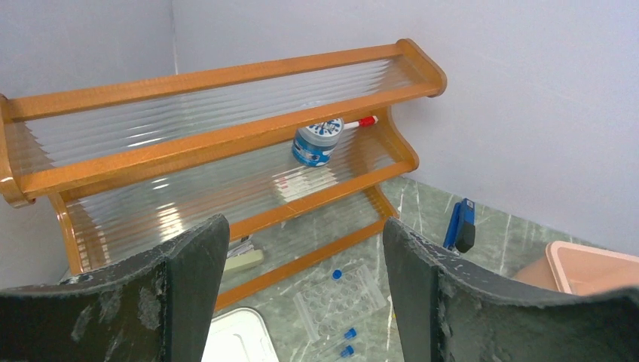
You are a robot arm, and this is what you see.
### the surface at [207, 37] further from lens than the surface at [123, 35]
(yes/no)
yes

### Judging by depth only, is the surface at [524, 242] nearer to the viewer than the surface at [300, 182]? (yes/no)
no

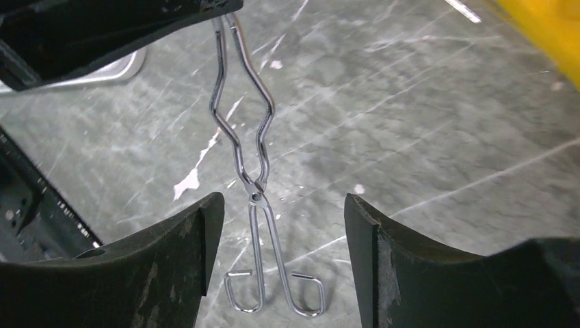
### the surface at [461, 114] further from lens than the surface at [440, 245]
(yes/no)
yes

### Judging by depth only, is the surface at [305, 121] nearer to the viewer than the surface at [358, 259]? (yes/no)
no

